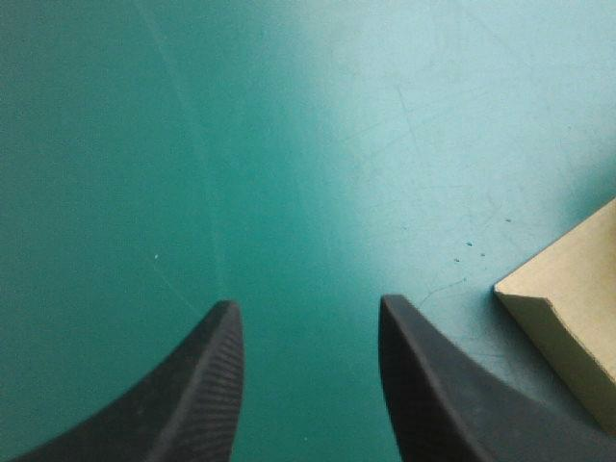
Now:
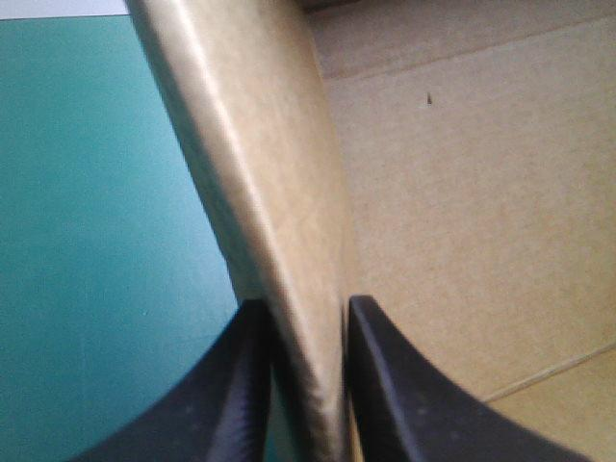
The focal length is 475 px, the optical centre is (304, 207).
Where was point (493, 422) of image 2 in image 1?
on the gripper
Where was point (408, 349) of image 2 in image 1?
on the gripper
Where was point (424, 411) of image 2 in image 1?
on the gripper
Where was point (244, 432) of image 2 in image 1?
on the gripper
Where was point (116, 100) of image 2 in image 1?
out of view
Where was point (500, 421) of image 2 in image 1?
on the gripper
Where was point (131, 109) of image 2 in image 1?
out of view
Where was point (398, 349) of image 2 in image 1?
on the gripper
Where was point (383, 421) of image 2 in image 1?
on the gripper
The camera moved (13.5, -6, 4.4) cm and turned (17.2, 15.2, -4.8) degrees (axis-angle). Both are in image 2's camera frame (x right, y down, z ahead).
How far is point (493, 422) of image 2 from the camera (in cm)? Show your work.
Match in image 1: it moves with the camera, so can't triangulate
Depth ~ 6.6 cm
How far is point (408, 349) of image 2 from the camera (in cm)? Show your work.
Match in image 1: it moves with the camera, so can't triangulate
Depth ~ 8.9 cm
